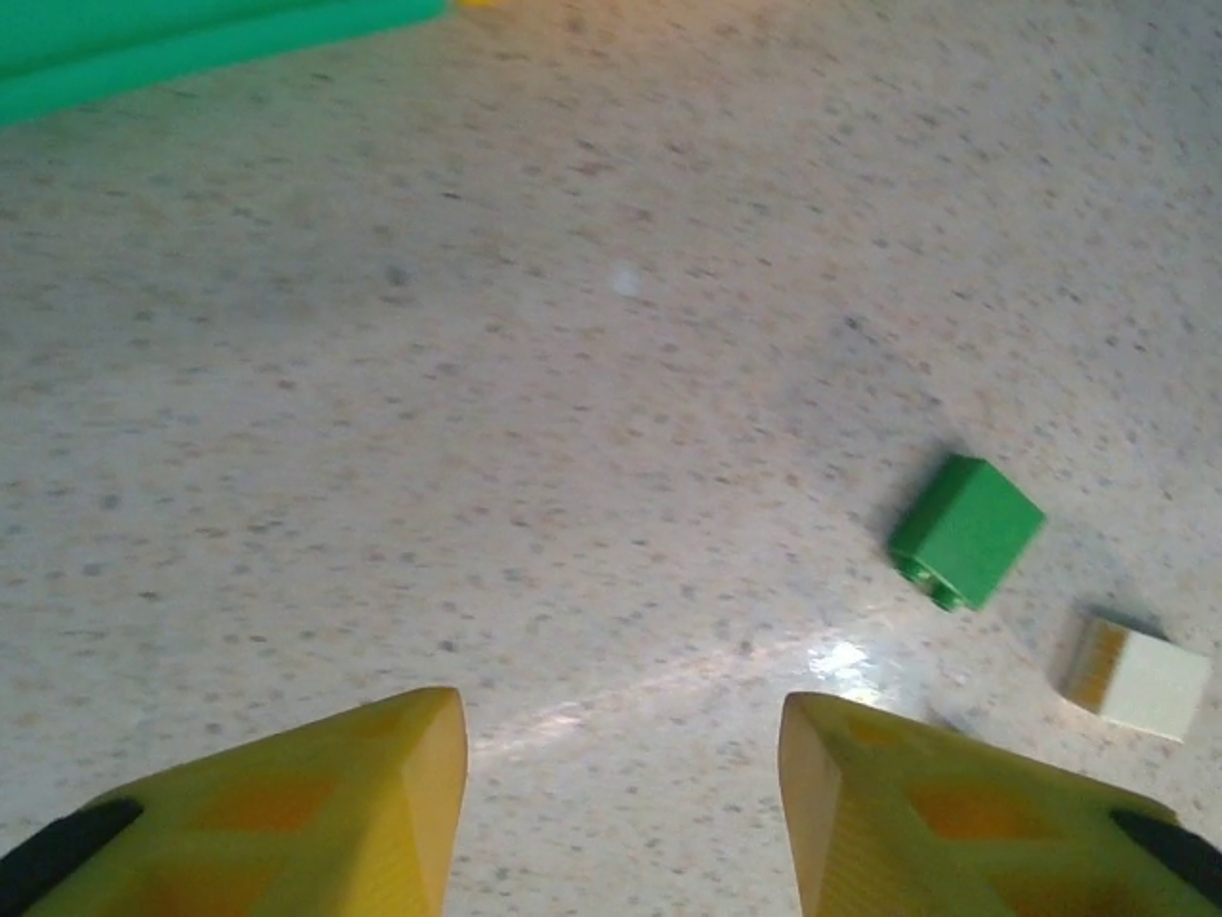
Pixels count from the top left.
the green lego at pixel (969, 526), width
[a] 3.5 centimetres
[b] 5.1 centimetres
a
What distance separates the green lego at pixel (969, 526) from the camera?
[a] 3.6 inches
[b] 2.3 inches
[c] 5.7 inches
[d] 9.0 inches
d
